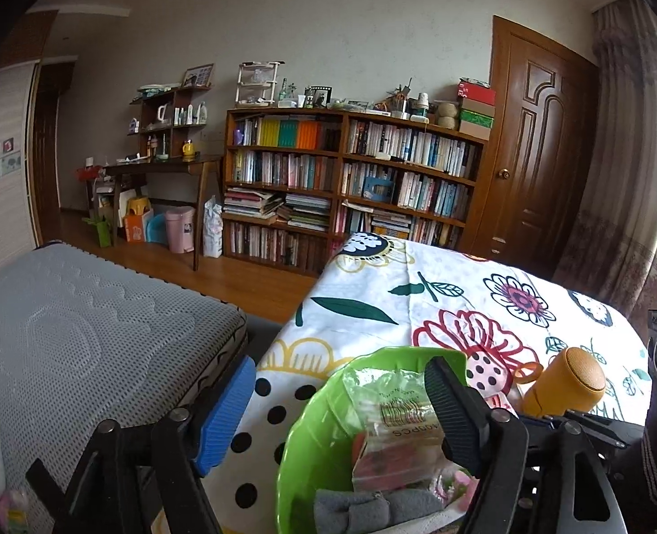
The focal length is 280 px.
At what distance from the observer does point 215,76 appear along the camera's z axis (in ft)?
5.37

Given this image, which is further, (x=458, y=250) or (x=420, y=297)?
(x=458, y=250)

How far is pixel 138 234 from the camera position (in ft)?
6.73

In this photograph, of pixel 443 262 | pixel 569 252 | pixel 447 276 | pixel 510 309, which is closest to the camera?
pixel 510 309

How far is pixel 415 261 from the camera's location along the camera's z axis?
0.49 meters

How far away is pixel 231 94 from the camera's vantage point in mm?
1678

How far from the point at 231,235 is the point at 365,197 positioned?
3.318 feet

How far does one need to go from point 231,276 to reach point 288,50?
1617 millimetres

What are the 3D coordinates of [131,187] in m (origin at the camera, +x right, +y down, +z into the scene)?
(-1.888, -0.791, 2.085)

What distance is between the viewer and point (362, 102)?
1.50 metres

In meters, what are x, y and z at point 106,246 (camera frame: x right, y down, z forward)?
(-2.040, -0.223, 1.933)

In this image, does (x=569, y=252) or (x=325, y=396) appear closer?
(x=325, y=396)

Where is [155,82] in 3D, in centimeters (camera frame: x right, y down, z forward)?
(-158.4, -170.9, 172.7)

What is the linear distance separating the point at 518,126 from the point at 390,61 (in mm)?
904

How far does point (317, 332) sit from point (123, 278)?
1.00m

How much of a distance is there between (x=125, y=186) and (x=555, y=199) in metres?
3.54

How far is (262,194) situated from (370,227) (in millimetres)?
735

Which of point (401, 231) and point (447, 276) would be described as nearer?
point (447, 276)

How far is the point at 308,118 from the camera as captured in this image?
5.024ft

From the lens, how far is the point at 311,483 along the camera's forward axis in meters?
0.14

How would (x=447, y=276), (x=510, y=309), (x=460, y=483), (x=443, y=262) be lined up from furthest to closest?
(x=443, y=262), (x=447, y=276), (x=510, y=309), (x=460, y=483)

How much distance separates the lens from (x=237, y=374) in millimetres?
94

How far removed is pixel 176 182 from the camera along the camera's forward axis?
209.9cm
